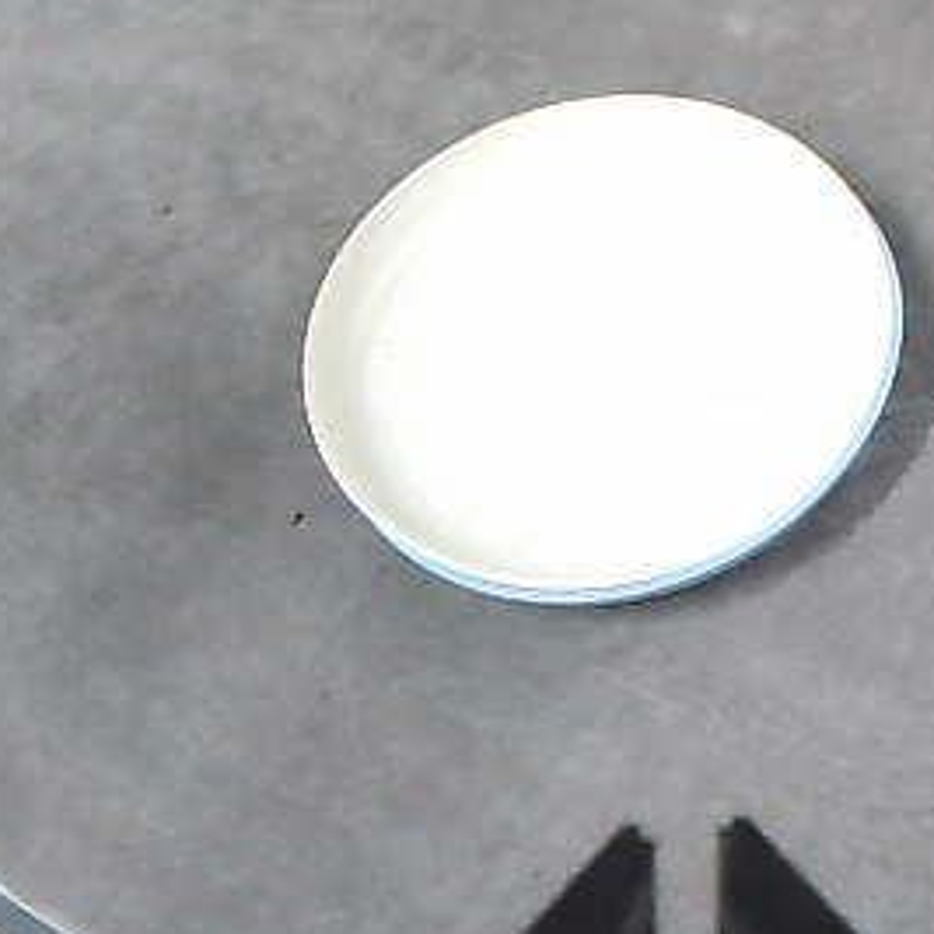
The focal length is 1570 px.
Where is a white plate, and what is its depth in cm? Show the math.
Pixel: (599, 355)
Edges: (402, 547), (802, 146)
Size in the image = sqrt((802 - 402)^2 + (547 - 146)^2) = 566 px
Real size: about 19.7 cm
Depth = focal length * real size / size in the image = 1570 * 19.7 / 566 = 54.6 cm
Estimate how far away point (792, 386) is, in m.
0.52
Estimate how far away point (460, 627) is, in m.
0.52
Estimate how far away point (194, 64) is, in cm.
70.1
